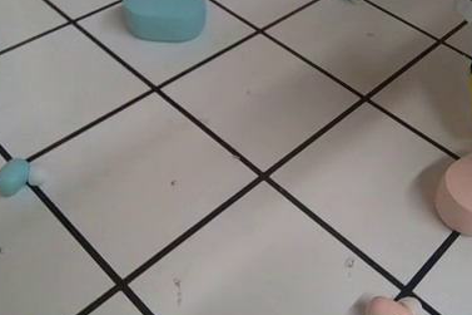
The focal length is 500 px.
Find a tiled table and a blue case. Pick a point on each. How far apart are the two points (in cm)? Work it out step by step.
Tiled table: pixel (173, 160), depth: about 29.2 cm
Blue case: pixel (163, 11), depth: about 34.6 cm
Offset across the image: about 10.6 cm
Depth offset = 34.6 - 29.2 = 5.4 cm
Total distance = sqrt(offset across the image^2 + depth offset^2) = sqrt(10.6^2 + 5.4^2) = 11.9 cm
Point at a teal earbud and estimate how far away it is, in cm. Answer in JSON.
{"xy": [14, 176], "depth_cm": 26.2}
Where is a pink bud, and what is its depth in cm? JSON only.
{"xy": [388, 314], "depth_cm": 22.6}
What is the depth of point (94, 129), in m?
0.302
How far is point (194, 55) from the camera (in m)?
0.353
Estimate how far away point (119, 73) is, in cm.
33.6
